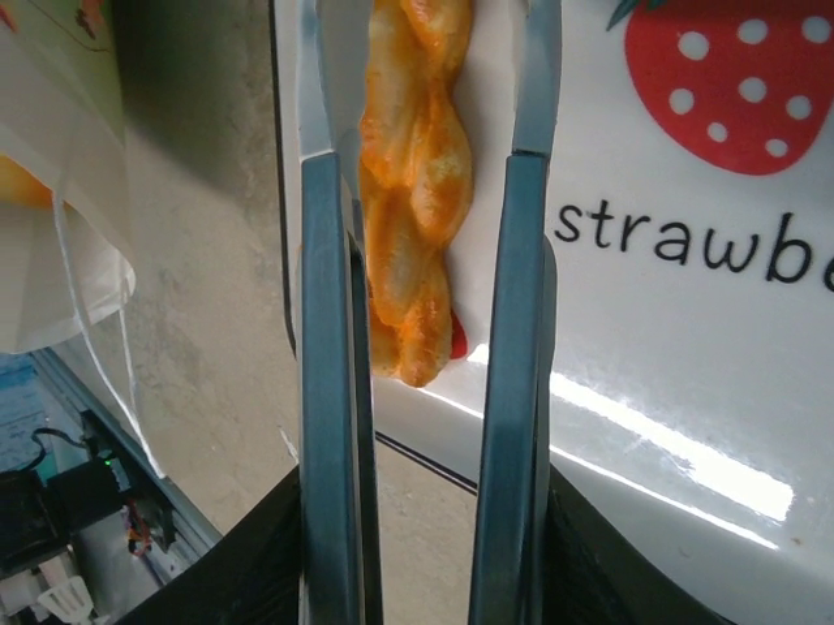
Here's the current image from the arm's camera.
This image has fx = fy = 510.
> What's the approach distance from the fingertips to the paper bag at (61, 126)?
5.2 in
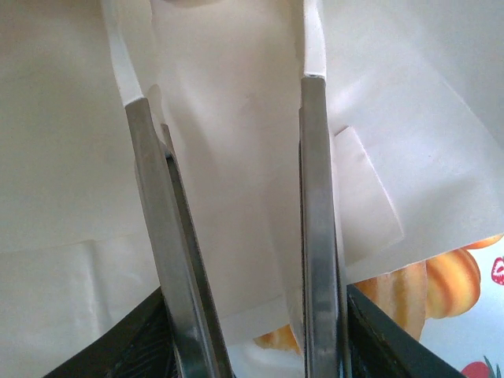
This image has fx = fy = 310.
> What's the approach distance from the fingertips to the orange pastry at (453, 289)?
4.3 in
